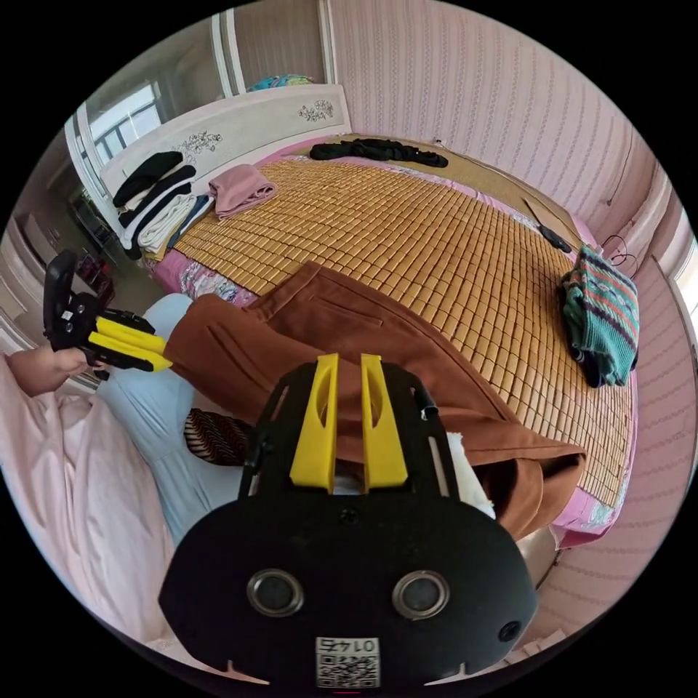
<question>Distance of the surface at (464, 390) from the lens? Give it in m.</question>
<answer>Roughly 0.281 m.</answer>
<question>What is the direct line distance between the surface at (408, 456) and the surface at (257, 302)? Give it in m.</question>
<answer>The distance is about 0.390 m.</answer>
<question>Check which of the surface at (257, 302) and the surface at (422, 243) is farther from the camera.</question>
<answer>That's the surface at (422, 243).</answer>
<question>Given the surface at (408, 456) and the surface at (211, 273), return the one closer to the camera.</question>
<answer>That would be the surface at (408, 456).</answer>
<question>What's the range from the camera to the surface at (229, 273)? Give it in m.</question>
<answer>0.419 m from the camera.</answer>
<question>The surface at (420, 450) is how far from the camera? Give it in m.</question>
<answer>0.065 m.</answer>
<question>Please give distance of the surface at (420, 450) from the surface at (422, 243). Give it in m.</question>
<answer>roughly 0.514 m</answer>
